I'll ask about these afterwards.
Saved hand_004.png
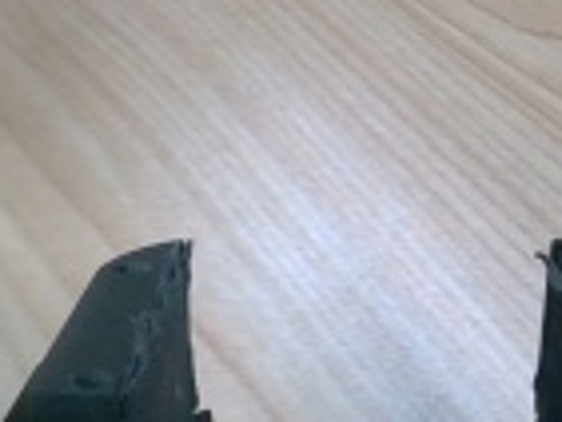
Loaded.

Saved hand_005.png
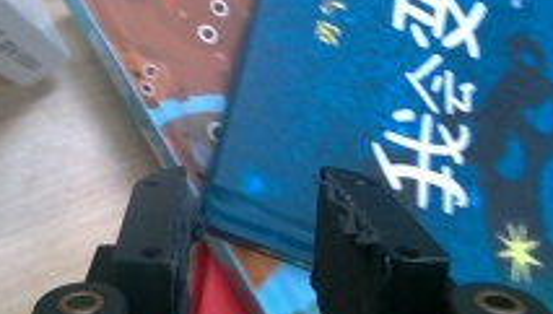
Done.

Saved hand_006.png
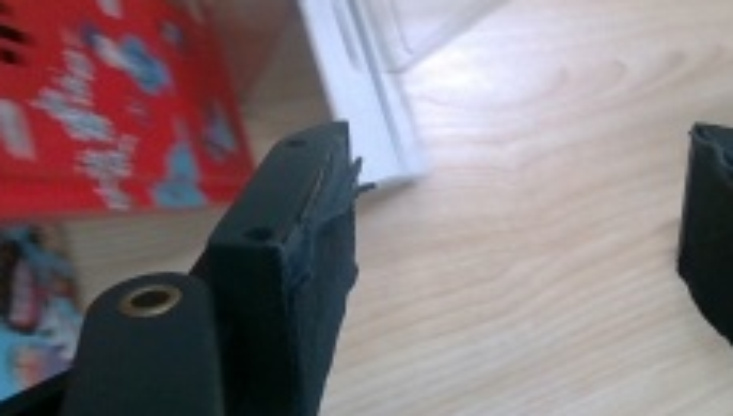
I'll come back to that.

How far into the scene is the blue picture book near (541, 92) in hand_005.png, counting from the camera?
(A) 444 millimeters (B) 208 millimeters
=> (B) 208 millimeters
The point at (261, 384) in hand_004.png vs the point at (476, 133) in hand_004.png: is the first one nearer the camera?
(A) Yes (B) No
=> (A) Yes
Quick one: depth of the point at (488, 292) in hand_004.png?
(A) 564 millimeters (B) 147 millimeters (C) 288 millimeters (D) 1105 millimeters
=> (B) 147 millimeters
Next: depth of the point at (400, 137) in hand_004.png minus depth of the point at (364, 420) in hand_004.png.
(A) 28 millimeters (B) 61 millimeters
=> (A) 28 millimeters
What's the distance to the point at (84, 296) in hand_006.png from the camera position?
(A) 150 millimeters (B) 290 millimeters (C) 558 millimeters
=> (B) 290 millimeters
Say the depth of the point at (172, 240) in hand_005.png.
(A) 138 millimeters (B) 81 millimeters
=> (B) 81 millimeters
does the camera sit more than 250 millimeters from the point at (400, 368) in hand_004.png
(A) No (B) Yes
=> (A) No
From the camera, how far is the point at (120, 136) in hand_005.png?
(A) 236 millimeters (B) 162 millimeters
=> (B) 162 millimeters
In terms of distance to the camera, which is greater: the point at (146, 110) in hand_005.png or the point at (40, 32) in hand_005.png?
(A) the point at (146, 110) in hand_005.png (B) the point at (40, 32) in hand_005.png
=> (A) the point at (146, 110) in hand_005.png
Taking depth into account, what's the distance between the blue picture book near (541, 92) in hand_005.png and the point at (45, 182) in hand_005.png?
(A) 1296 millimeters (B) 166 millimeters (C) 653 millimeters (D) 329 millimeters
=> (B) 166 millimeters
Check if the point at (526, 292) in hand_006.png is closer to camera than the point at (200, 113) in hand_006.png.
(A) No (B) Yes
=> (A) No
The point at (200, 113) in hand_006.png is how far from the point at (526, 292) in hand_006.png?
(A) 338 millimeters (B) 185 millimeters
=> (B) 185 millimeters
